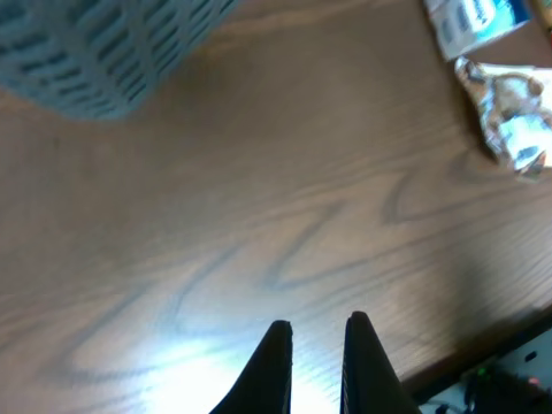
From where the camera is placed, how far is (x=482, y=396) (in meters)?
0.332

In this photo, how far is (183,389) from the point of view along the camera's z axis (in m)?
0.335

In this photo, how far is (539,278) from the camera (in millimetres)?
402

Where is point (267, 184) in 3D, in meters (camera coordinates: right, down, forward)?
(-0.008, -0.021, 0.359)

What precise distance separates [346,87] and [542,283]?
309 mm

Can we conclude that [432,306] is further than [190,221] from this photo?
Yes

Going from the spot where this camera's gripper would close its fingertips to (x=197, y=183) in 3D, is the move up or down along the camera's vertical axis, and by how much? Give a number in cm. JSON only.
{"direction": "up", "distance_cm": 5.6}

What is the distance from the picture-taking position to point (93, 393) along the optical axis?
0.324 meters

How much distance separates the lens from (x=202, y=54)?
358mm

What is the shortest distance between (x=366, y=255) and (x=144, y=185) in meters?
0.221

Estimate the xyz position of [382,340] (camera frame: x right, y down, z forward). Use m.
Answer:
(0.107, 0.134, 0.367)

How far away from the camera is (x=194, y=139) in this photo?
35.2 cm

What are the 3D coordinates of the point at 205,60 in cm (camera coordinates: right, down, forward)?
(-6.7, -13.9, 35.8)

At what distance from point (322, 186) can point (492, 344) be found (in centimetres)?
25.2

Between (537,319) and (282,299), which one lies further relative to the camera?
(537,319)

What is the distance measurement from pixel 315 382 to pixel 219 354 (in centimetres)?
9.6

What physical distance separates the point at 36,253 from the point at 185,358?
0.510 ft

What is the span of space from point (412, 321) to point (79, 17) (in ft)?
1.199

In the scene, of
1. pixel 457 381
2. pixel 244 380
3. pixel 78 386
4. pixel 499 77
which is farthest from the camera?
pixel 499 77

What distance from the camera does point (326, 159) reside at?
1.216 ft

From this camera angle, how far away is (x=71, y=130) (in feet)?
1.099

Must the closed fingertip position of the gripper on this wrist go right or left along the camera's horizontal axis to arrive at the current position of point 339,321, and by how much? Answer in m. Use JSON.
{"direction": "right", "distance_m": 0.058}

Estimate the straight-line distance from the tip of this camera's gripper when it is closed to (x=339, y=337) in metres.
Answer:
0.288

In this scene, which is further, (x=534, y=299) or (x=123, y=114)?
(x=534, y=299)

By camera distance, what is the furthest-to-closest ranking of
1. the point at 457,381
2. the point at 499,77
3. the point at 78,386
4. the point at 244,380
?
the point at 499,77 > the point at 457,381 > the point at 78,386 > the point at 244,380

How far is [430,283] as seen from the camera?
0.380 metres

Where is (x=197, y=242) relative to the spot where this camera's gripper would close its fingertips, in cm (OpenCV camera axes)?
(-7.6, -0.2, 25.0)
